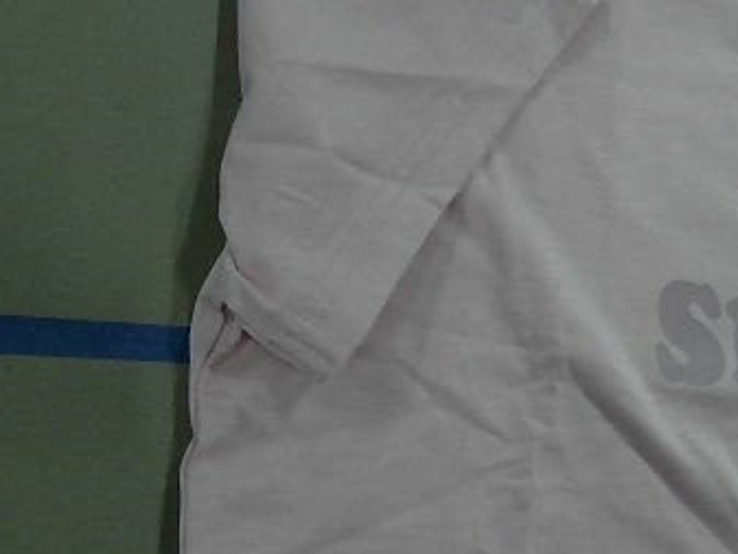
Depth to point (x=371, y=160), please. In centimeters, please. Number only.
30.9
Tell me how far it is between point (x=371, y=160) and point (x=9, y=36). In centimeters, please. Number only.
10.6
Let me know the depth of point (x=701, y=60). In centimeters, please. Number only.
35.7
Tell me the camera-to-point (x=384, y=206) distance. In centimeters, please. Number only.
30.7
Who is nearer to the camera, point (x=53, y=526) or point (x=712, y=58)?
point (x=53, y=526)
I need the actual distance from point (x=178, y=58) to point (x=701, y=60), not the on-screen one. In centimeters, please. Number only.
18.4
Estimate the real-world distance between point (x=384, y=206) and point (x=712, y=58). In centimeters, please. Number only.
14.2
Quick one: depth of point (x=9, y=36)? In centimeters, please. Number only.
28.6
